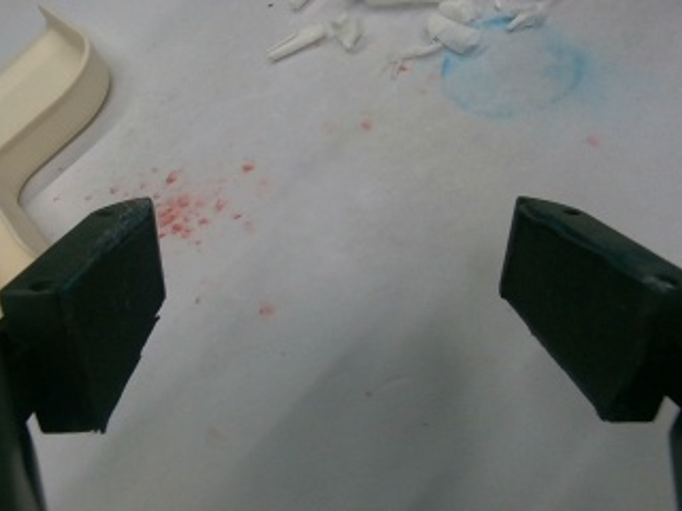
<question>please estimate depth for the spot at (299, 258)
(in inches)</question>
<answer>6 inches.</answer>
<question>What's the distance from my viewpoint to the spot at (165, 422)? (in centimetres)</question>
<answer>13 centimetres.</answer>
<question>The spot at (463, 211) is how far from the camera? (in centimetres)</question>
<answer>14 centimetres.</answer>
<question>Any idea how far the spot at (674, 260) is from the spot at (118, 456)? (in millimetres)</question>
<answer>159 millimetres.</answer>
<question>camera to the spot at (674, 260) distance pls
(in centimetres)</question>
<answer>12 centimetres.</answer>
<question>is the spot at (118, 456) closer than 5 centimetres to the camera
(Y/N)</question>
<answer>N.</answer>
